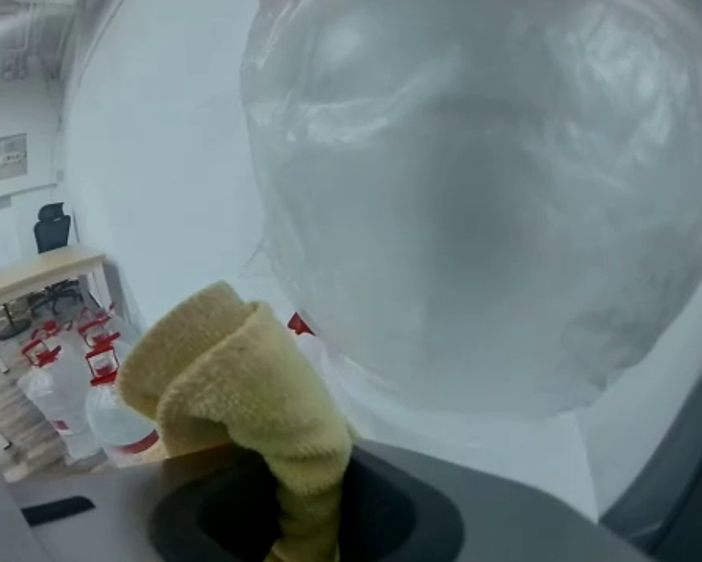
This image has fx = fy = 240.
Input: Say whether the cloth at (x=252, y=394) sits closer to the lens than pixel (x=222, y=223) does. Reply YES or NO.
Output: YES
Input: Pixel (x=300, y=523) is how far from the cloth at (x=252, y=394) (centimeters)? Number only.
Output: 6.3
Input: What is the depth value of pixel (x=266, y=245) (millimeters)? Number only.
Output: 391
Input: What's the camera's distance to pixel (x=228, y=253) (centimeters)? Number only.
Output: 44.3
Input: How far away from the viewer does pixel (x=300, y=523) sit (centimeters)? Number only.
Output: 6.3
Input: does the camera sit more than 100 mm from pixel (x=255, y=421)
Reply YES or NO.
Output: NO
